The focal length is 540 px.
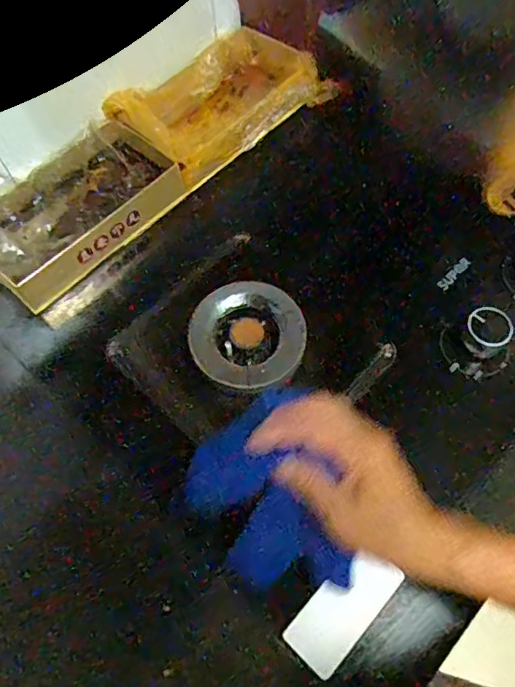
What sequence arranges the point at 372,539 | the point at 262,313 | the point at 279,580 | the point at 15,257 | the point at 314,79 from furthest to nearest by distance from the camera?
the point at 314,79
the point at 15,257
the point at 262,313
the point at 279,580
the point at 372,539

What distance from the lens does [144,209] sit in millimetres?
560

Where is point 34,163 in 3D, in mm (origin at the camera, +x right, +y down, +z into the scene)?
(-236, -190, 570)

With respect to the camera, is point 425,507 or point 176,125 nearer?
point 425,507

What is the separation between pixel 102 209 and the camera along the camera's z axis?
597 mm

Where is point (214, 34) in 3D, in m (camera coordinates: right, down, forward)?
(-0.052, -0.372, 0.648)

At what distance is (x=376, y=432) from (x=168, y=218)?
0.35 m

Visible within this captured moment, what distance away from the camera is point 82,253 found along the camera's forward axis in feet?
1.76

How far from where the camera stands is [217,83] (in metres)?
0.65

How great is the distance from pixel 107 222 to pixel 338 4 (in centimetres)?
33.2

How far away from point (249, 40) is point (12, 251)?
39.2 cm

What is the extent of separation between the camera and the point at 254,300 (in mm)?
491

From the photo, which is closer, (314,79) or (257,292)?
(257,292)

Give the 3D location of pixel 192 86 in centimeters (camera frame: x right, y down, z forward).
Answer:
(-7.6, -30.5, 63.7)

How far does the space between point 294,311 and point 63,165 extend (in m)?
0.30

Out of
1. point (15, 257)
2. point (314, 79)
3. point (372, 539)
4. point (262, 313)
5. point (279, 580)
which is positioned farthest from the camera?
point (314, 79)

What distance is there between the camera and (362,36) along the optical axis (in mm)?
560

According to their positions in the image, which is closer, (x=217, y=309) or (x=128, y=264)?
(x=217, y=309)

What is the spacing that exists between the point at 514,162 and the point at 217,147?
1.159 ft

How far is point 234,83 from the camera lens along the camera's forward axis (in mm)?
666

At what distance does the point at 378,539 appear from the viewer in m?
0.33

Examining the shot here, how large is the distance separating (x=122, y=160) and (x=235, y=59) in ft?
0.66

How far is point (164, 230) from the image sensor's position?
58.7cm
